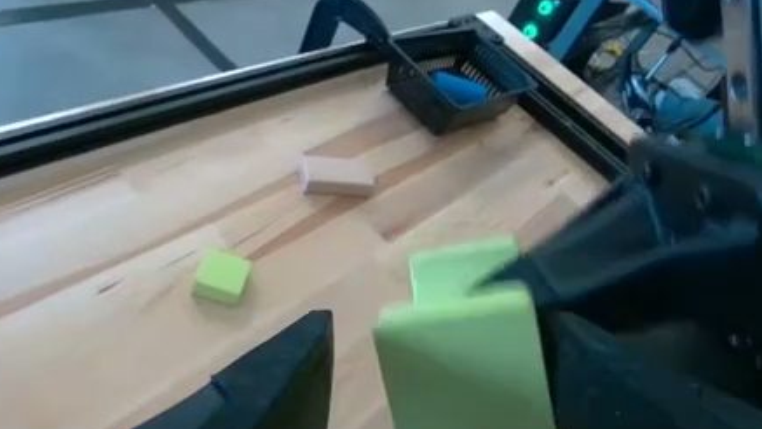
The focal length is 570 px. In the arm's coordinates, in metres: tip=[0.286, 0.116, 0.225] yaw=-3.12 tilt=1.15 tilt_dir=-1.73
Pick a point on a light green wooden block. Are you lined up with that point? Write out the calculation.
Light green wooden block: pixel (466, 367)
Going straight down, the gripper lands at: (448, 340)
Offset right in the picture: about 0.004 m
Offset up in the picture: about -0.005 m
Picture right, in the arm's axes = (cos(yaw), sin(yaw)) = (cos(-3.12), sin(-3.12)) = (-1.000, -0.022)
Picture up, in the arm's axes = (-sin(yaw), cos(yaw)) = (0.022, -1.000)
Move = offset right * picture right + offset up * picture up = 0.004 * (-1.000, -0.022) + (-0.005) * (0.022, -1.000) = (-0.004, 0.005) m
Target = tip + move = (0.286, 0.116) + (-0.004, 0.005) = (0.282, 0.121) m
Distance to move = sqrt((-0.004)^2 + 0.005^2) = 0.006 m
Lined up (within 0.02 m)? 0.006 < 0.02, so yes
